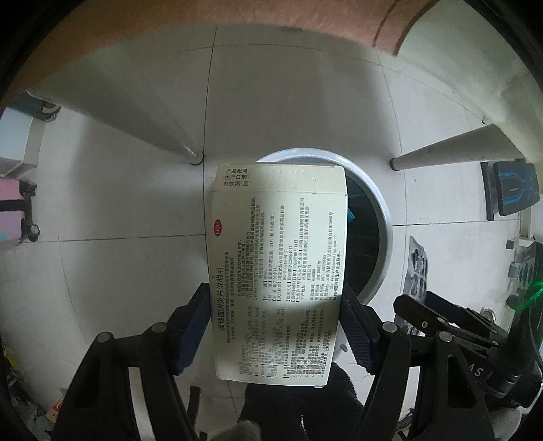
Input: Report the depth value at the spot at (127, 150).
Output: 47.7 cm
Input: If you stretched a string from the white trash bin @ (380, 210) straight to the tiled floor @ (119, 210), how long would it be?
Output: 64.5 cm
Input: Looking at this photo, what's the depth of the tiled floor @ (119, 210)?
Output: 48.9 cm
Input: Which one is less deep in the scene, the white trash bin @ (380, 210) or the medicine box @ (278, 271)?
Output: the medicine box
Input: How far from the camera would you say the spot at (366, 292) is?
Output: 27.0 cm
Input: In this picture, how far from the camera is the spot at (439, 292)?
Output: 66.0 cm
